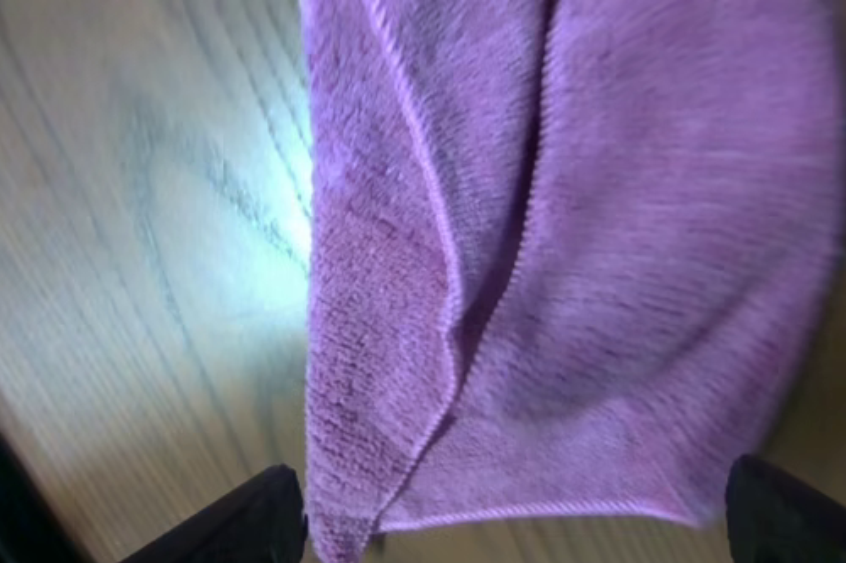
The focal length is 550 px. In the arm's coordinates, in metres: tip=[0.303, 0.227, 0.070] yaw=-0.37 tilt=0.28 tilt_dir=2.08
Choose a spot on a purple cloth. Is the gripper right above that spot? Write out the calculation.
Purple cloth: pixel (554, 352)
Spot straight below the gripper: (557, 356)
Gap right in the image ~ 0.000 m
Gap up in the image ~ 0.001 m
Image right, in the arm's axes = (cos(yaw), sin(yaw)) = (cos(-0.37), sin(-0.37)) = (0.932, -0.362)
Image up, in the arm's axes = (-sin(yaw), cos(yaw)) = (0.362, 0.932)
Move = gap right * image right + gap up * image up = 0.000 * (0.932, -0.362) + 0.001 * (0.362, 0.932) = (0.000, 0.001) m
New position = tip + move = (0.303, 0.227) + (0.000, 0.001) = (0.303, 0.228) m
Length of the move = sqrt(0.000**2 + 0.001**2) = 0.001 m
Lined up (within 0.02 m)? 0.001 < 0.02, so yes
